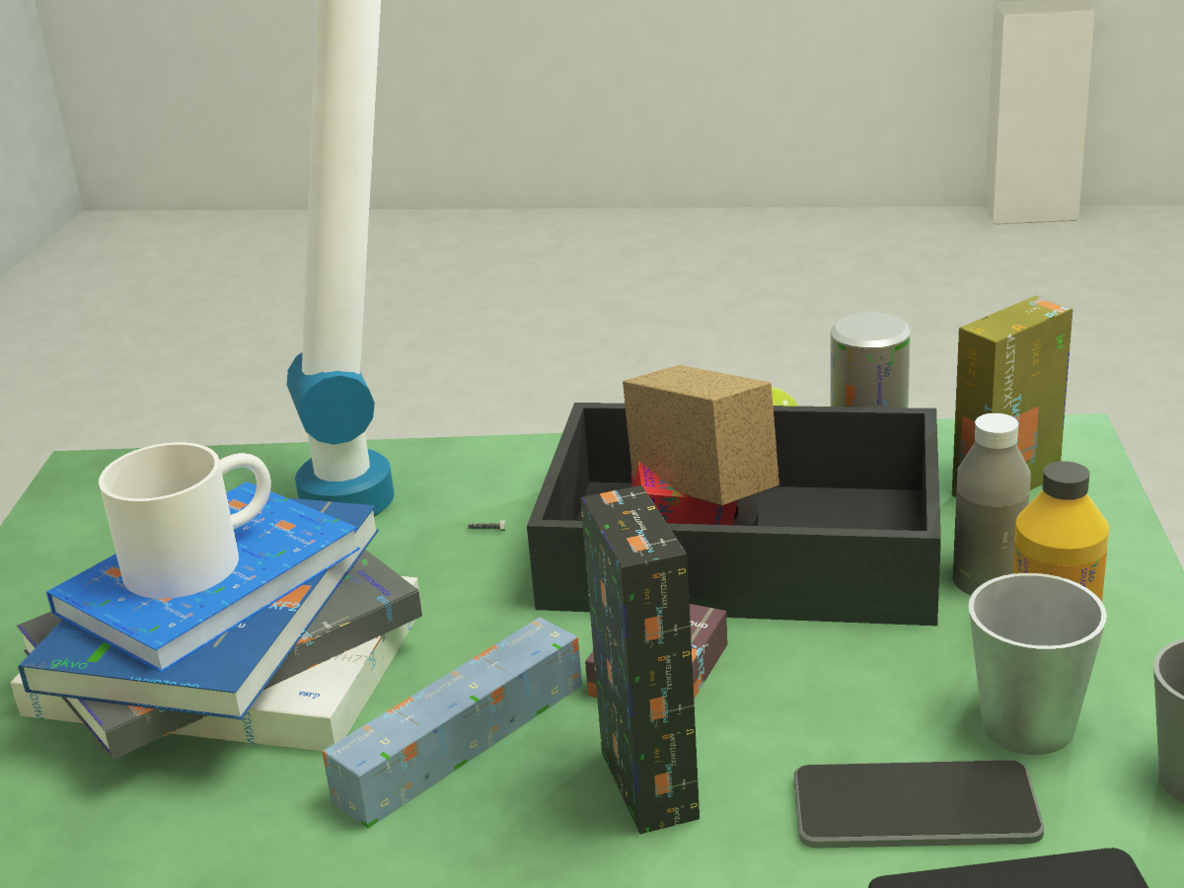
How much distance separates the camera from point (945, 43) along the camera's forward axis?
4.21 metres

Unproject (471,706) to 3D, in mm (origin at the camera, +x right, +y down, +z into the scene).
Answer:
(-80, 173, 1066)

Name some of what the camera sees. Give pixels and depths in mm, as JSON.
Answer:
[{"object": "box", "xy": [703, 432], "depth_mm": 1202}]

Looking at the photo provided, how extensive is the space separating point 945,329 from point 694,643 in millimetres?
2743

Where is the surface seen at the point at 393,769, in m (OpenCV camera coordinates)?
(-0.126, 0.207, 1.029)

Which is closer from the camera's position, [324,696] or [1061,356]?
[324,696]

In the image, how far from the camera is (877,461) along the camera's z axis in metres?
1.34

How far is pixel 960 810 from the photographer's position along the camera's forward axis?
1.00m

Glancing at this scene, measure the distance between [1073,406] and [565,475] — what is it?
2.31 m

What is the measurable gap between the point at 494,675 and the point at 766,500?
13.72 inches

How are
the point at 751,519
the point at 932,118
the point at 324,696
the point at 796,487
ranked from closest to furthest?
the point at 324,696 → the point at 751,519 → the point at 796,487 → the point at 932,118

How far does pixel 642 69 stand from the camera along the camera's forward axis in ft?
14.38

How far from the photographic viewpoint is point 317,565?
3.789 feet

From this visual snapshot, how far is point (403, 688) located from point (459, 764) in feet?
0.34

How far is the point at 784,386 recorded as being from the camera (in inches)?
139.28

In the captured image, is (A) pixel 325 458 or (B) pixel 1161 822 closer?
(B) pixel 1161 822

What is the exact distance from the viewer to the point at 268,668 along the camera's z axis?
42.78 inches

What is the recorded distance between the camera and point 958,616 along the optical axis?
1189mm
